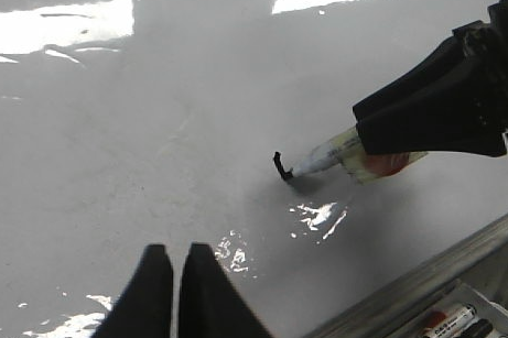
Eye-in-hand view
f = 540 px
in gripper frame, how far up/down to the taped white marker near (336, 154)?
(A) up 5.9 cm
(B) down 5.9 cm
(B) down 5.9 cm
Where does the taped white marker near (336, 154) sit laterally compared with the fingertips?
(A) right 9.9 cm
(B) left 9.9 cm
(A) right 9.9 cm
